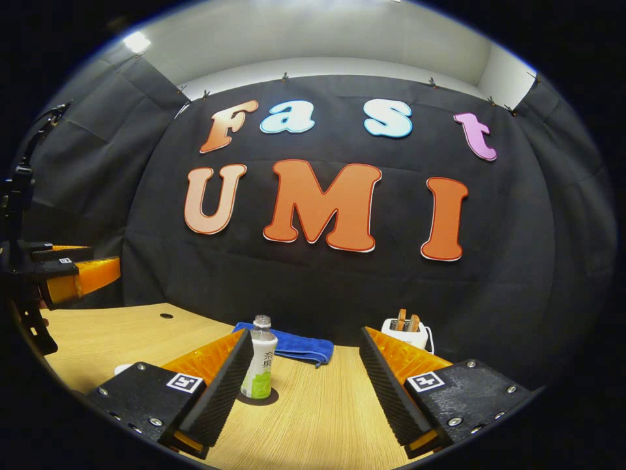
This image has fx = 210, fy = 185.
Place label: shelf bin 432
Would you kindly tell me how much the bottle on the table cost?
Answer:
I'm sorry, but the photo doesn't show what the bottle cost, so I can't tell.
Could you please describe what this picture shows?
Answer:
A fisheye view shows black and orange gripper jaws over a light wooden table with a bottle, a cloth and a white object on it, in front of a dark backdrop with colourful letters spelling "Fast UMI", with another similar device at the left.
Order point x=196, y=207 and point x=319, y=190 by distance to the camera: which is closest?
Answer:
point x=319, y=190
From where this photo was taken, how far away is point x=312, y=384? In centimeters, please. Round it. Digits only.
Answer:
37
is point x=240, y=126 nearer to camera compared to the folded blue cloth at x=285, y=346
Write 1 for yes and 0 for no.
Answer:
0
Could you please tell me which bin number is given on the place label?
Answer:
Bin 432.
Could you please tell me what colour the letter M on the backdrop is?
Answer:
The letter M is orange.
